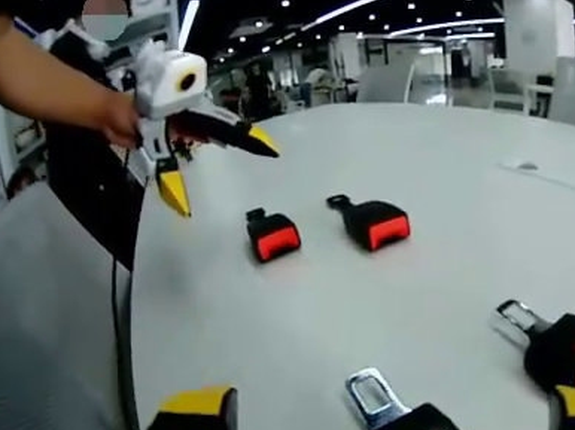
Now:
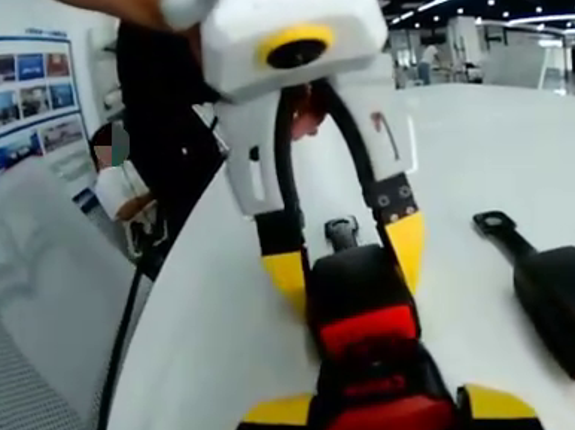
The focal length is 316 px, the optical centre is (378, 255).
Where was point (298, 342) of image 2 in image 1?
[240, 264]
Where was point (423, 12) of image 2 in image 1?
[306, 32]
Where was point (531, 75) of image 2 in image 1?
[398, 87]
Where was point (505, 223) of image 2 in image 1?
[343, 199]
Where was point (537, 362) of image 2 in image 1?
[353, 248]
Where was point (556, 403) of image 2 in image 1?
[361, 260]
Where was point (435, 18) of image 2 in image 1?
[317, 37]
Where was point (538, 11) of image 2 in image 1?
[418, 21]
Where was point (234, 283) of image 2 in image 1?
[194, 253]
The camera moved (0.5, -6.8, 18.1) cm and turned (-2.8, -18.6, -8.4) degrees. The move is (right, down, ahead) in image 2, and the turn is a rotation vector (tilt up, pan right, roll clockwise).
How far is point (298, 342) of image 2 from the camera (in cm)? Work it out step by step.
Match in image 1: (240, 264)
Lens distortion: too large to triangulate
Depth ≈ 16.4 cm
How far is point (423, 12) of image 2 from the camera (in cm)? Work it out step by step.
Match in image 1: (306, 32)
Lens distortion: too large to triangulate
Depth ≈ 472.9 cm
